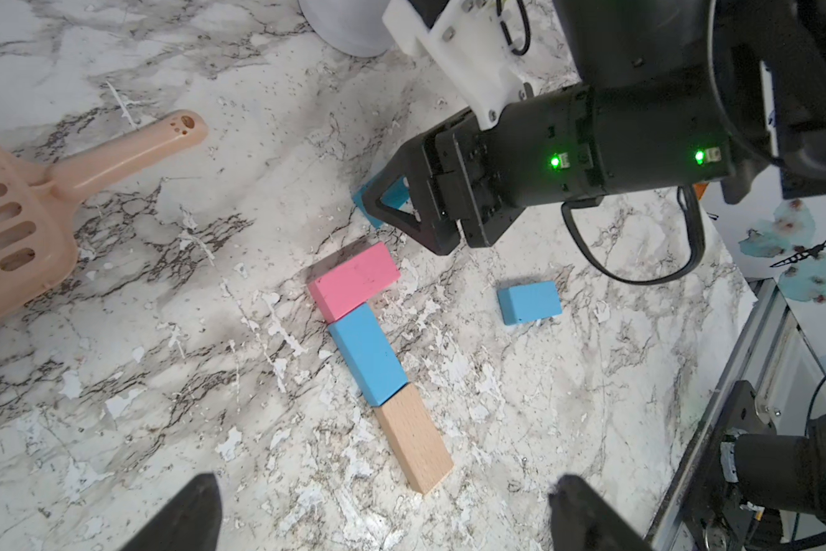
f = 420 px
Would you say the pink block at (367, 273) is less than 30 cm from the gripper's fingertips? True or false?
True
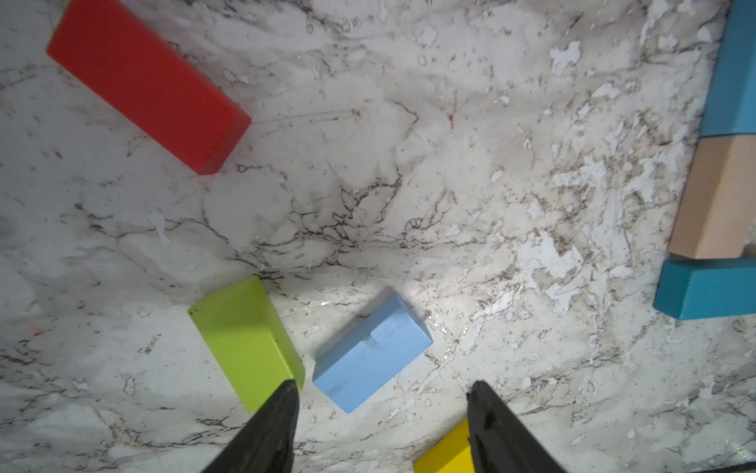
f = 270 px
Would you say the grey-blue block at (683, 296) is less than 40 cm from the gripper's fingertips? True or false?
True
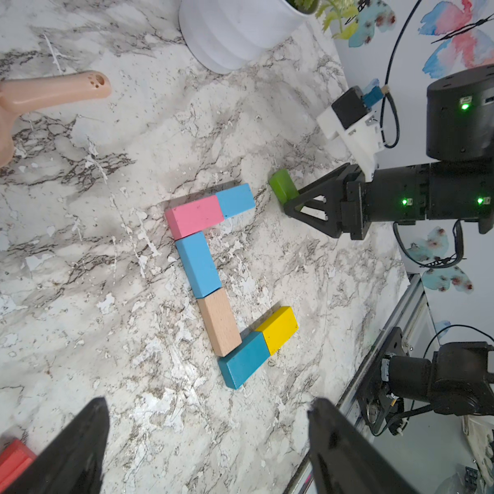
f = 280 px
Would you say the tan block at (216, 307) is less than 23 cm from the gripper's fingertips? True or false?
True
